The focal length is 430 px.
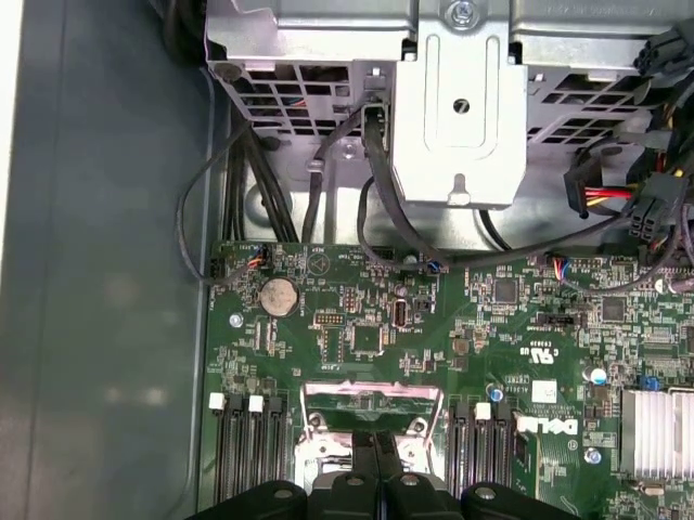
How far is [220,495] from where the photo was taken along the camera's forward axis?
0.736ft

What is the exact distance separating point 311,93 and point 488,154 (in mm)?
86

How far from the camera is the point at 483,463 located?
0.737 feet

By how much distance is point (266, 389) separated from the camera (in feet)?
0.769

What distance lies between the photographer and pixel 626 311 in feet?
0.754

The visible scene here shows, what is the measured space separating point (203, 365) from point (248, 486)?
6.9 centimetres

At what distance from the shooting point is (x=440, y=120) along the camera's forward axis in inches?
6.12

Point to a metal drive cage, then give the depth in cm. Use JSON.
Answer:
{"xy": [455, 109], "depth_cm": 15.7}

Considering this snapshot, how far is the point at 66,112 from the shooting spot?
0.122 meters

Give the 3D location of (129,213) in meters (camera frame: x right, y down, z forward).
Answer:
(-0.081, -0.019, 0.159)

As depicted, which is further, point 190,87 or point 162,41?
point 190,87

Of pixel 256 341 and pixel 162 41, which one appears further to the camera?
pixel 256 341

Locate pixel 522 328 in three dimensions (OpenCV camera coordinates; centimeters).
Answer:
(9.5, 3.4, 23.1)

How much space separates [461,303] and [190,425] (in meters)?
0.158

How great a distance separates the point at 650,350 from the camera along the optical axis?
0.228 metres

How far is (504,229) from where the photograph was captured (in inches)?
9.72

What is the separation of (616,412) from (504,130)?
0.171 meters

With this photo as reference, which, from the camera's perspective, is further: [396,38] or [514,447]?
[514,447]
